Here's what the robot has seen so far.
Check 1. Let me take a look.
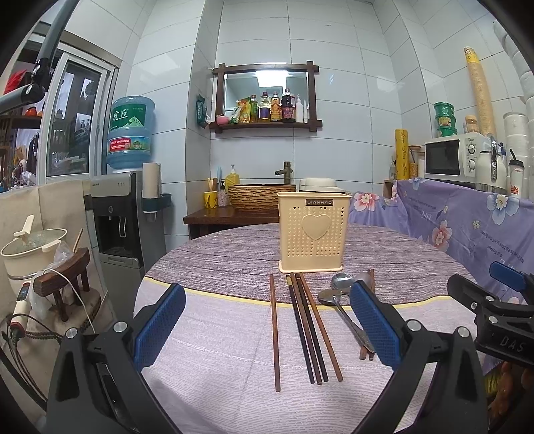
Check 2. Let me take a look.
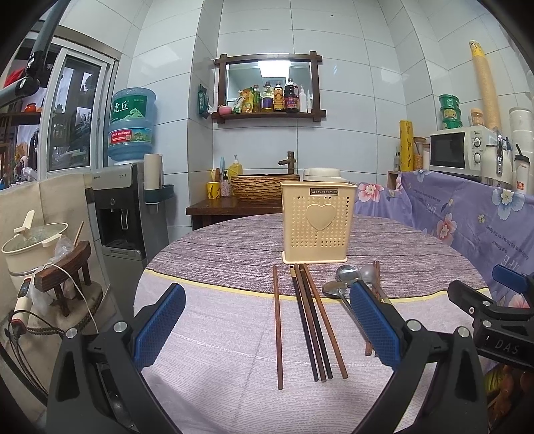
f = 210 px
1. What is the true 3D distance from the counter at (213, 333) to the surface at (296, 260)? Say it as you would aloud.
Twenty-two centimetres
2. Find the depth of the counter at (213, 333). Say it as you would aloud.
Twenty-one centimetres
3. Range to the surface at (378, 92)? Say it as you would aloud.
One hundred thirteen centimetres
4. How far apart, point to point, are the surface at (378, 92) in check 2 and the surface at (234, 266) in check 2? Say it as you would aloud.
One hundred fifty-eight centimetres
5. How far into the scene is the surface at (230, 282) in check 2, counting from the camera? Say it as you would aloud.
Thirty-three centimetres
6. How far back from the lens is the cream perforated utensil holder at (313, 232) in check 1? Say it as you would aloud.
Thirty-eight centimetres
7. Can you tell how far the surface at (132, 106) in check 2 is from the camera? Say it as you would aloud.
Seventy centimetres
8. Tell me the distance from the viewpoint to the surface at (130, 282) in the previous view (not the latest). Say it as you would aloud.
Eighty-five centimetres
